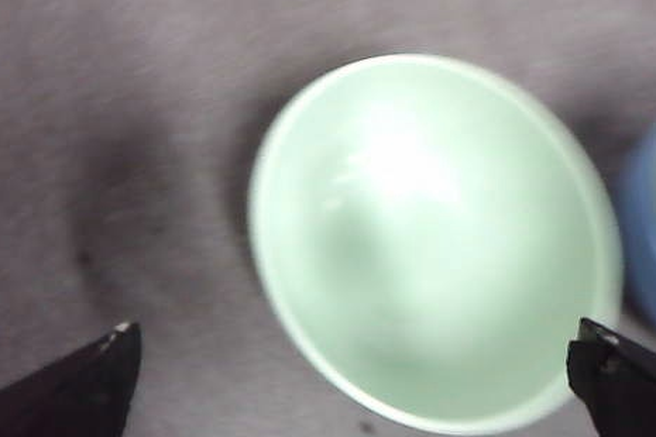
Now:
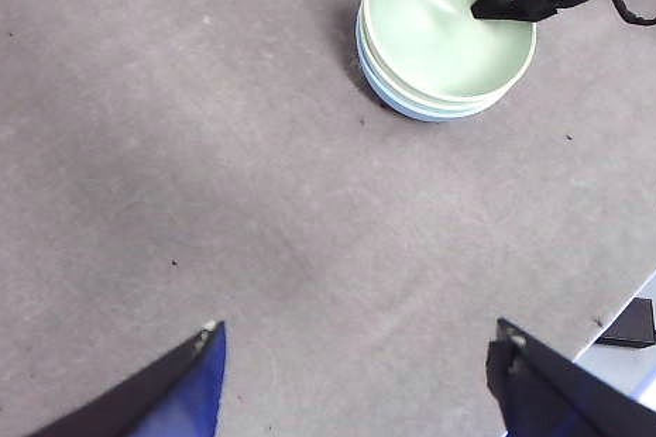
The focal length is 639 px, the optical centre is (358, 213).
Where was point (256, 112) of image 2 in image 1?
[571, 0]
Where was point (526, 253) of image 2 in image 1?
out of view
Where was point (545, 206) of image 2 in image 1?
out of view
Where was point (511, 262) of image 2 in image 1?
out of view
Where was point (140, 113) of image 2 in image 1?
out of view
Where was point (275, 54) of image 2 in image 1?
out of view
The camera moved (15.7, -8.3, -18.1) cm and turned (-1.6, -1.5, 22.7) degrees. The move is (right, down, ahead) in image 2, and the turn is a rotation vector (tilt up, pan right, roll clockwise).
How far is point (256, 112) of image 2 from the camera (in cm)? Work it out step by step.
In image 1: (571, 0)
Lens distortion: small
With the camera's turn undone = (571, 0) rotated by (1.6, 1.5, -22.7) degrees = (487, -92)
Disparity in x = 487 - 256 = 231 px
Pixels from centre = 487 - 358 = 129 px
Depth = (focal length * move right - pixels from centre * move ahead) / disparity = (639 * 15.7 - 129 * (-18.1)) / 231 = (10032.3 - (-2334.9)) / 231 = 12367.2 / 231 = 53.5 cm
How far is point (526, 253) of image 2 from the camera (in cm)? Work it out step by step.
In image 1: out of view, so can't triangulate
Depth: about 52.4 cm
